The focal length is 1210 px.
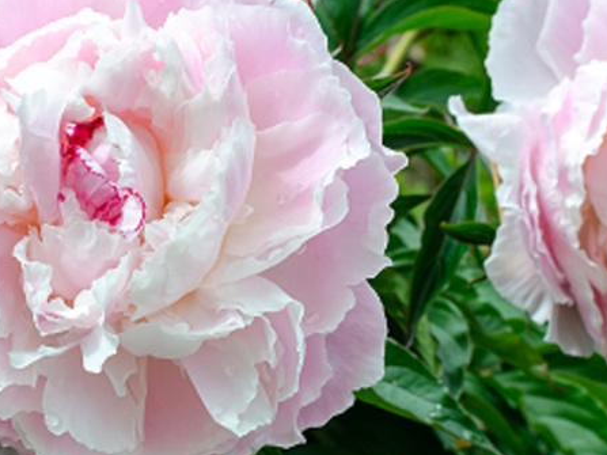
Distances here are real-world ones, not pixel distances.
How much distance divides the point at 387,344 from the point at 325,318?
18 cm

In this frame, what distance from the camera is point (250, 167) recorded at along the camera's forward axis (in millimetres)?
363

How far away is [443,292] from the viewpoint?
0.71 meters

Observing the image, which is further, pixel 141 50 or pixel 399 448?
pixel 399 448

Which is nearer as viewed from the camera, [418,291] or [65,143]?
[65,143]

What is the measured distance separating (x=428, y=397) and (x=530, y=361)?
0.21m

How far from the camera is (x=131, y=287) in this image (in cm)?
35

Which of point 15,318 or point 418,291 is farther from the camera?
point 418,291

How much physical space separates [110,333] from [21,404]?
0.04 m

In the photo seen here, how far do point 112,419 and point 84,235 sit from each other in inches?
2.3

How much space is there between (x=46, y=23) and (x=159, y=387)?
12 cm

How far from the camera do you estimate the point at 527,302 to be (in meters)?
0.57

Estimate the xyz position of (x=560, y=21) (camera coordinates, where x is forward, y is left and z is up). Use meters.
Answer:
(0.59, -0.12, 0.10)

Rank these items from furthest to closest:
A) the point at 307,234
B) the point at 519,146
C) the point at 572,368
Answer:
the point at 572,368 → the point at 519,146 → the point at 307,234

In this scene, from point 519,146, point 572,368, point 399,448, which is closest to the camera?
point 519,146

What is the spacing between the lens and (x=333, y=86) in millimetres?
375

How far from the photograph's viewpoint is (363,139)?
371 mm

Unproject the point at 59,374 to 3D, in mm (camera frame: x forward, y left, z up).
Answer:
(365, 74, -45)

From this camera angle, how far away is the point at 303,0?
0.41m

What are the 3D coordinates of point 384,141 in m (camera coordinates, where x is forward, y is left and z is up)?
(0.63, -0.04, 0.04)

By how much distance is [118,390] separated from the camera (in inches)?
14.4

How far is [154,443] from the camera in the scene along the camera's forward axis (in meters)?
0.38

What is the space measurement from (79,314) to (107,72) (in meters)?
0.07
